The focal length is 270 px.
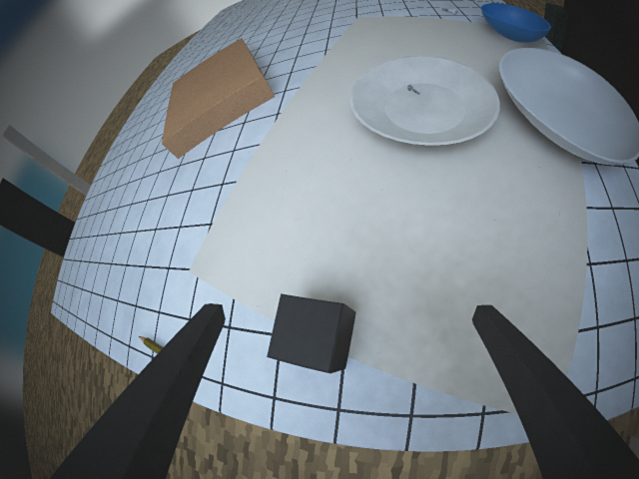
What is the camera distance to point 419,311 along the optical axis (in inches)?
6.70

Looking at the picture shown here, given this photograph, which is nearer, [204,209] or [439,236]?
[439,236]

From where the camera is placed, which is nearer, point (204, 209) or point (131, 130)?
point (204, 209)

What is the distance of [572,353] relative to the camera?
0.380ft

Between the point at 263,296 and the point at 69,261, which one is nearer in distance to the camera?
the point at 263,296

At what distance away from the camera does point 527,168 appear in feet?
0.59

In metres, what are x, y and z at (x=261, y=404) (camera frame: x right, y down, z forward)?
(-0.046, 0.129, 0.177)

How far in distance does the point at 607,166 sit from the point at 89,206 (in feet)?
2.82

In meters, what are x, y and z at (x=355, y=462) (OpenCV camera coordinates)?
(0.115, 0.704, 0.624)

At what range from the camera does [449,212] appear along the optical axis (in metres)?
0.19

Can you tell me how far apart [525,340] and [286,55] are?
488 mm

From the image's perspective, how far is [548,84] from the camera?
0.633ft

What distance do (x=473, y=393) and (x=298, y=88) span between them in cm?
38.2

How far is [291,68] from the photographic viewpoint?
1.153 feet

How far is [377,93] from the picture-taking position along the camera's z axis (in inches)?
10.01

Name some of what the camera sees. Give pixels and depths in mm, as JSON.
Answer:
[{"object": "cube", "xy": [312, 333], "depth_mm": 147}, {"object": "bowl", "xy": [570, 105], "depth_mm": 178}, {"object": "plate", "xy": [430, 113], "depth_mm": 229}, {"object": "box", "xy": [213, 97], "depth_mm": 314}]

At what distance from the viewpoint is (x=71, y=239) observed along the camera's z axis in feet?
1.38

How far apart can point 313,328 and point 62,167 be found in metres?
2.37
